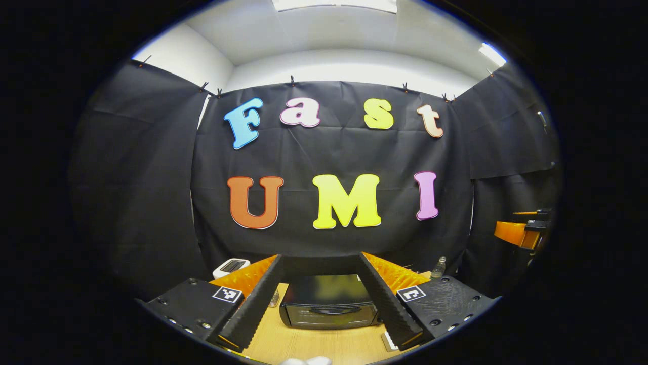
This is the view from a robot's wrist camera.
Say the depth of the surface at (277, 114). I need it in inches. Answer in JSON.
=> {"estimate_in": 31.0}
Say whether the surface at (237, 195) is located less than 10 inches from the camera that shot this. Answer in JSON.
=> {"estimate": false}
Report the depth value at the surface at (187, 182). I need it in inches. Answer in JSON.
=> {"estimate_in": 24.2}
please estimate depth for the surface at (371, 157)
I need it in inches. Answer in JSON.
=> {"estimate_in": 30.5}
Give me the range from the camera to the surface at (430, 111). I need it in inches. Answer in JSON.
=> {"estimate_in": 29.1}
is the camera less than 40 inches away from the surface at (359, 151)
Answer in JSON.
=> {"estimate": true}
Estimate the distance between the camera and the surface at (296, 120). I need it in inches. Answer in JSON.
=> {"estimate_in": 31.0}
